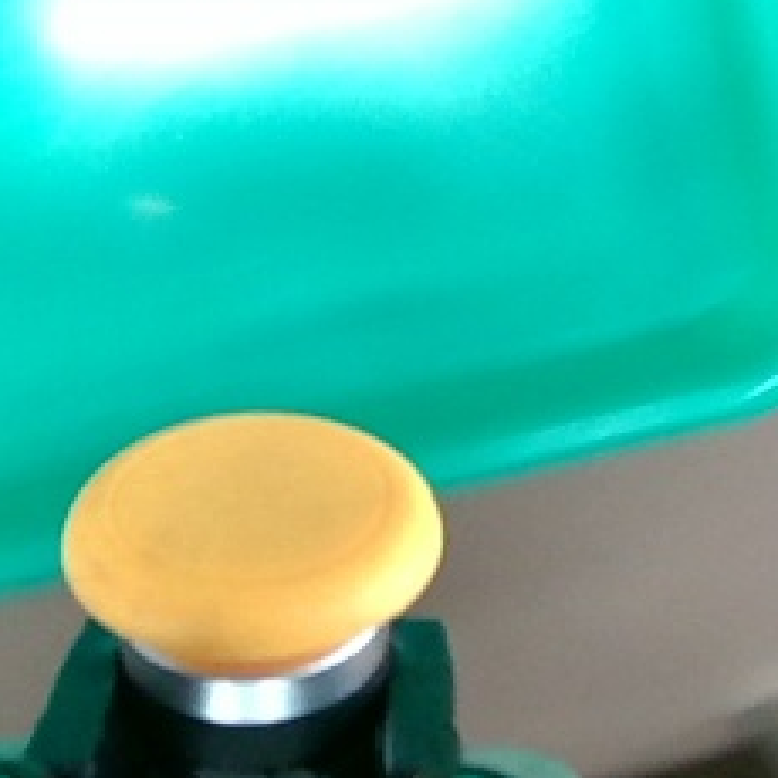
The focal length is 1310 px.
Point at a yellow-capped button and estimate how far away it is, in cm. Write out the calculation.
Pixel: (252, 539)
Endpoints: (62, 546), (444, 546)
Apparent span = 444 − 62 = 382 px
Actual span ≈ 3.9 cm
Depth = focal length × actual span / apparent span = 1310 × 3.9 / 382 = 13.4 cm
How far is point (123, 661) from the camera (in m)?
0.14
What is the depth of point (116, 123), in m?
0.31
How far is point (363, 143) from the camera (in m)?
0.31
